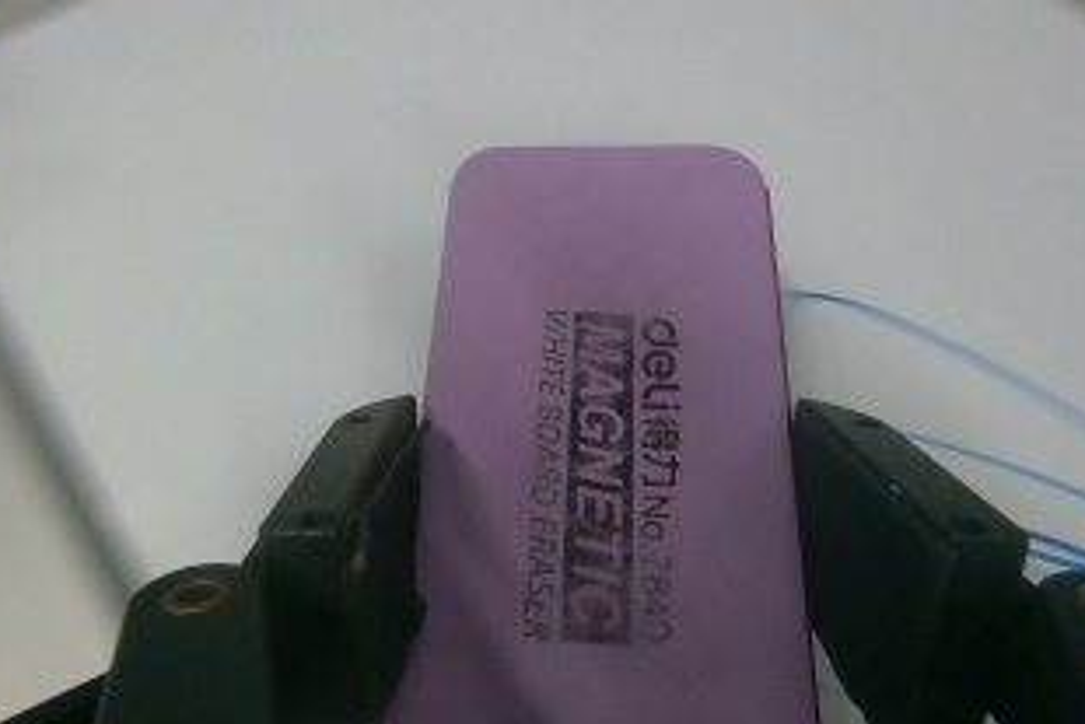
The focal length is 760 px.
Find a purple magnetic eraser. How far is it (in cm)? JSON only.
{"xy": [603, 711], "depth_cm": 7.7}
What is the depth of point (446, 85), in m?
0.170
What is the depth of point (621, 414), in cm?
8.8
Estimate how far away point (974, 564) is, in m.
0.063
